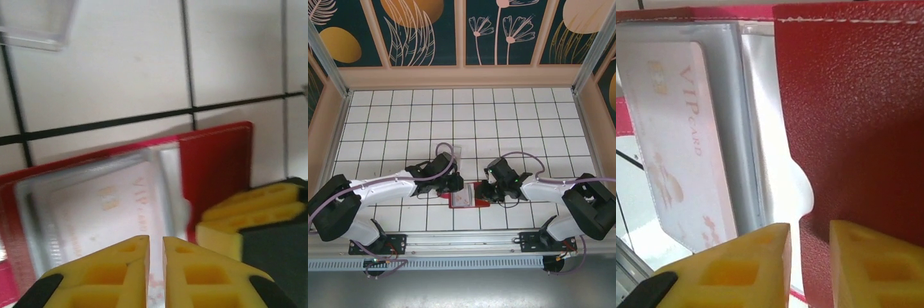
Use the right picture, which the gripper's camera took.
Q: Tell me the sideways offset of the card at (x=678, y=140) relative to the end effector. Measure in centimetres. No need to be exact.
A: left: 5cm
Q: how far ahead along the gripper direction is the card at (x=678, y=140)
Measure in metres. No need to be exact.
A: 0.03m
